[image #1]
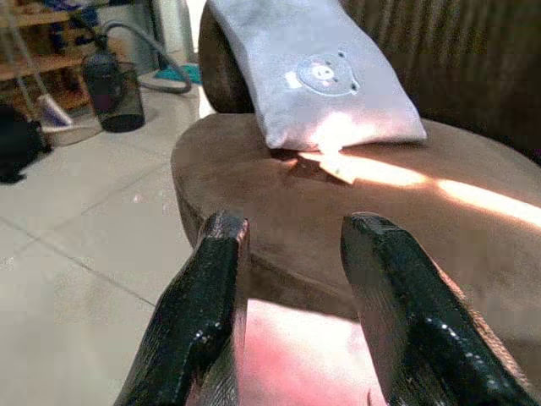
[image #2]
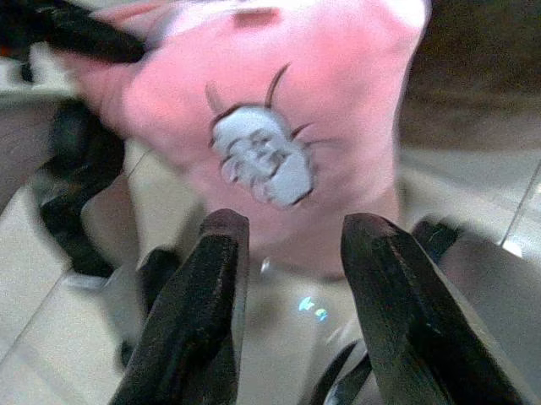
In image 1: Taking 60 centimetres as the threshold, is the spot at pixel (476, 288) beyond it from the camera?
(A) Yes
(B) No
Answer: (B)
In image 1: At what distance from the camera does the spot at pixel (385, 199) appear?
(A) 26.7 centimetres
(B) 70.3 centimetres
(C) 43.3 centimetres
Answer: (C)
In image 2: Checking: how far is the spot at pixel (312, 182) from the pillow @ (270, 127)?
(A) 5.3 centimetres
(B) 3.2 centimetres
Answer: (A)
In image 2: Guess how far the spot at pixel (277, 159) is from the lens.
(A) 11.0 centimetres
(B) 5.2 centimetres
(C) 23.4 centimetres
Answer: (C)
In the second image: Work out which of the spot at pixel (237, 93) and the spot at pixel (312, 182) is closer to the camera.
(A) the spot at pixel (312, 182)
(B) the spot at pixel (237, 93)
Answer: (B)
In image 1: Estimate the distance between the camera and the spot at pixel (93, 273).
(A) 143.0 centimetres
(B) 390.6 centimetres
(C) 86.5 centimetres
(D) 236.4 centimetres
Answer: (C)
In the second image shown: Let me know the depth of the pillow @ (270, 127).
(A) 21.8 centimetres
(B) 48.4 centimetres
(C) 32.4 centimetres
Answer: (A)
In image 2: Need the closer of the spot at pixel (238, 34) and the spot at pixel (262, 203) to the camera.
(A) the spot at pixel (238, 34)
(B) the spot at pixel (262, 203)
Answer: (A)
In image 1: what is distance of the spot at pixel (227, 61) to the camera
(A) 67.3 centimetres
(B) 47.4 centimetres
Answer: (A)
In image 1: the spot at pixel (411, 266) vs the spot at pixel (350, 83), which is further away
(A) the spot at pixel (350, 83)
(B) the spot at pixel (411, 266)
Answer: (A)
